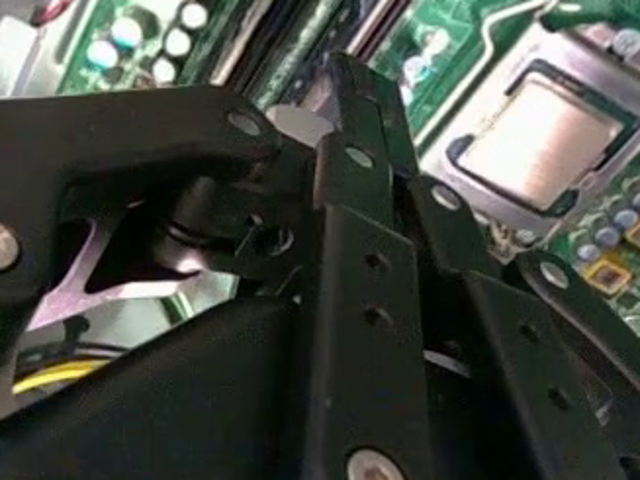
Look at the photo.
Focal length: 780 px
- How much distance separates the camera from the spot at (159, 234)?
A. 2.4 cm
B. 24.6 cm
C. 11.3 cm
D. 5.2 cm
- C. 11.3 cm
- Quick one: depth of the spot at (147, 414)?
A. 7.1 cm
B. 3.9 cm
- A. 7.1 cm
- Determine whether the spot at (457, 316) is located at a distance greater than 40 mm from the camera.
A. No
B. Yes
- B. Yes
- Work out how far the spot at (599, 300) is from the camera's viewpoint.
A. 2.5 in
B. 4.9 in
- B. 4.9 in
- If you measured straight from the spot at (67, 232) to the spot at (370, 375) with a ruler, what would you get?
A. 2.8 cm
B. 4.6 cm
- B. 4.6 cm
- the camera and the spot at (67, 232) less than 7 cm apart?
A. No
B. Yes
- A. No
